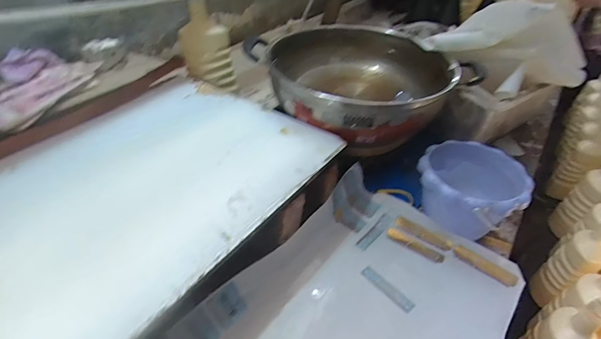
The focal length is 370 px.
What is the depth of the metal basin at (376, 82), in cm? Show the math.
Edges: (245, 40), (431, 120)
Physical size ≈ 36.4 cm
Size in the image = √((431 - 245)² + (120 - 40)²) = 202 px
Distance = focal length · physical size / size in the image = 370 · 36.4 / 202 = 66.7 cm
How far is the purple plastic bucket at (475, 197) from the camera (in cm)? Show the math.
Edges: (421, 187), (534, 187)
Physical size ≈ 17.9 cm
Size in the image = 534 - 421 = 113 px
Distance = focal length · physical size / size in the image = 370 · 17.9 / 113 = 58.6 cm
